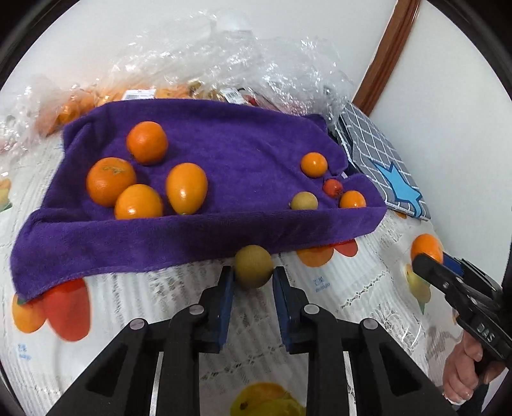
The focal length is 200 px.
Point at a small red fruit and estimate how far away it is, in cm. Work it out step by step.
Location: (333, 186)
Endpoints: (323, 182), (341, 192)
Size in pixels = √((341 − 323)² + (192 − 182)²) = 21 px
Real size ≈ 2.3 cm
Depth = focal length × real size / size in pixels = 200 × 2.3 / 21 = 21.9 cm
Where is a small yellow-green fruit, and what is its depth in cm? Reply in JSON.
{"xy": [253, 266], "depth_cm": 11.3}
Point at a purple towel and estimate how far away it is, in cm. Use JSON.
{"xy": [224, 138], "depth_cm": 23.4}
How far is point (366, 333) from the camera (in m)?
0.060
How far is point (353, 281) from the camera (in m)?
0.159
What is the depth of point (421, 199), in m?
0.316
